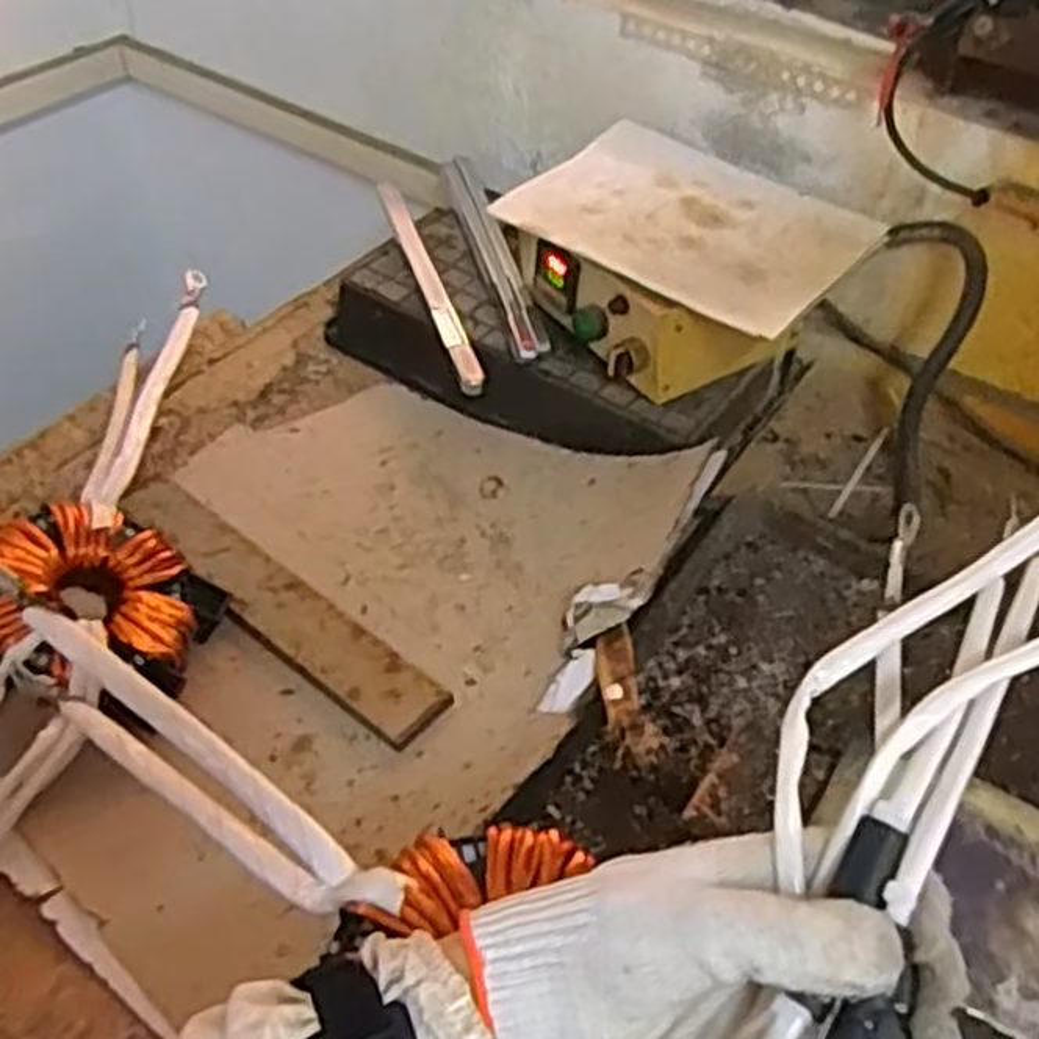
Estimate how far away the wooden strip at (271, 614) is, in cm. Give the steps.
Edge pixels: (131, 493), (430, 725)
Real size ≈ 26.1 cm
Size in the image = √((430 − 131)² + (725 − 493)²) = 378 px
Focal length ≈ 1090 px
Depth = focal length × real size / size in the image = 1090 × 26.1 / 378 = 75.3 cm
